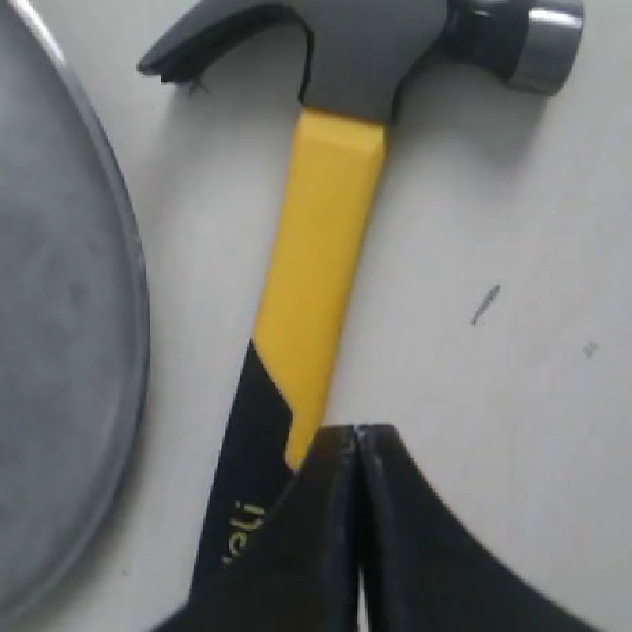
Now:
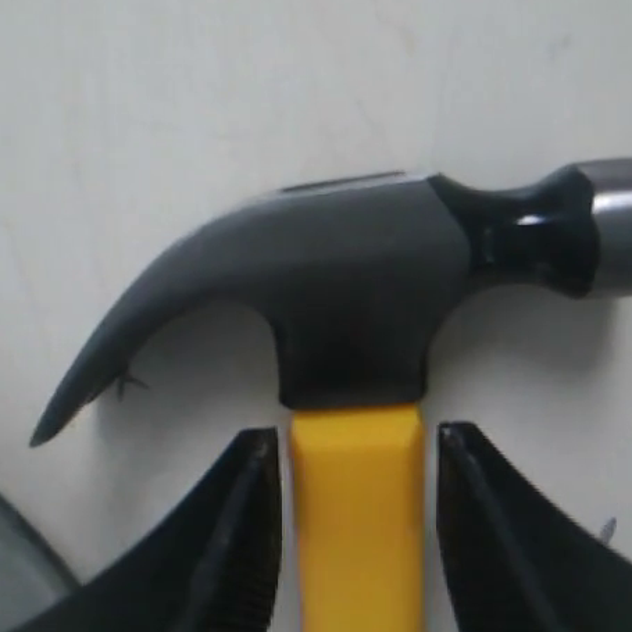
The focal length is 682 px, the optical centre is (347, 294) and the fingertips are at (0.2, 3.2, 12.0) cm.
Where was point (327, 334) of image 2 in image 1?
[340, 51]
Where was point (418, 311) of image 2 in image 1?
[402, 52]
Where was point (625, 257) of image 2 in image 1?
[539, 56]
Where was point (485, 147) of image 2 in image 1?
out of view
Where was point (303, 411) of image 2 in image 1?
[311, 109]
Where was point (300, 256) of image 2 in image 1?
out of view
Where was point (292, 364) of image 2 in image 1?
[313, 69]
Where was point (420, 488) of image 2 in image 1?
[372, 196]
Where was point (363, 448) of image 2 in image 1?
[342, 145]
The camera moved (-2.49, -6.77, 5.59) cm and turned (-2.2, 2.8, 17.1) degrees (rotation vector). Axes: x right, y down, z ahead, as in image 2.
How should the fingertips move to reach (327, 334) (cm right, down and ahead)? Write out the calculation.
Same point in image 1: (340, 51)
Lens distortion: small
Corrected for the turn = (340, 51) rotated by (2.2, -2.8, -17.1) degrees = (230, 38)
Parallax in y = 38 − 334 = -296 px
Pixels from centre = 38 − 294 = -256 px
Depth = (focal length × move down − pixels from centre × move ahead) / parallax = (682 × (-6.77) − (-256) × 5.59) / (-296) = (-4617.14 − (-1431.04)) / (-296) = -3186.1 / (-296) = 10.8 cm
Right of the camera = (x − centre x) × depth / focal length = (327 − 347) × 10.8 / 682 = -0.3 cm
Down from the camera = (y − centre y) × depth / focal length = (334 − 294) × 10.8 / 682 = 0.6 cm
Offset = (right, down, depth) − fingertips = (-0.3, 0.6, 10.8) − (0.2, 3.2, 12.0) = (-0.5, -2.6, -1.2) cm
Is that point where the fingertips would close? no
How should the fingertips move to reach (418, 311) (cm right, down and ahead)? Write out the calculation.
Same point in image 1: (402, 52)
Lens distortion: small
Corrected for the turn = (402, 52) rotated by (2.2, -2.8, -17.1) degrees = (291, 22)
Parallax in y = 22 − 311 = -289 px
Pixels from centre = 22 − 294 = -272 px
Depth = (focal length × move down − pixels from centre × move ahead) / parallax = (682 × (-6.77) − (-272) × 5.59) / (-289) = (-4617.14 − (-1520.48)) / (-289) = -3096.66 / (-289) = 10.7 cm
Right of the camera = (x − centre x) × depth / focal length = (418 − 347) × 10.7 / 682 = 1.1 cm
Down from the camera = (y − centre y) × depth / focal length = (311 − 294) × 10.7 / 682 = 0.3 cm
Offset = (right, down, depth) − fingertips = (1.1, 0.3, 10.7) − (0.2, 3.2, 12.0) = (0.9, -2.9, -1.3) cm
Is that point where the fingertips would close? no
